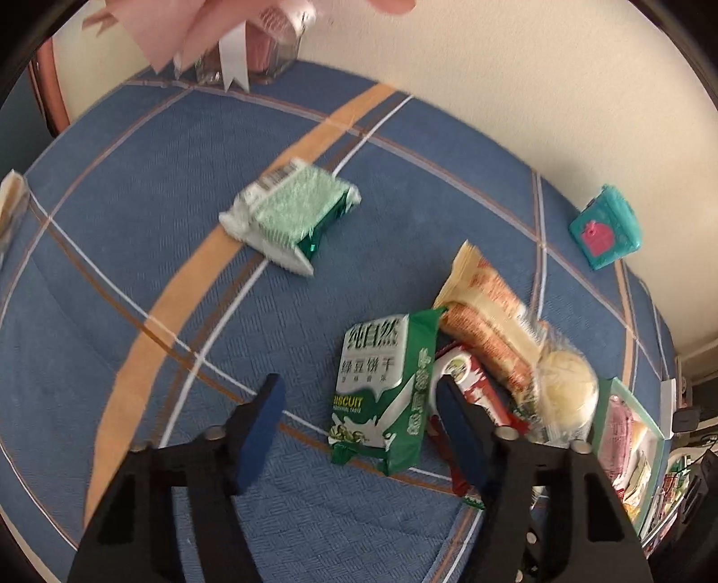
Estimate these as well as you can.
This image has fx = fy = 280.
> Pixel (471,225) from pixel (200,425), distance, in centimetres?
23.4
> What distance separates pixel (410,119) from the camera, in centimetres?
24.7
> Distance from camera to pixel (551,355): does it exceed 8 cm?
Yes.
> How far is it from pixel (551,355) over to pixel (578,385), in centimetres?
2.9
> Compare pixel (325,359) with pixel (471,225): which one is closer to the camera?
pixel (325,359)
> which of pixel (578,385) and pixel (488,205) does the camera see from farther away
pixel (488,205)
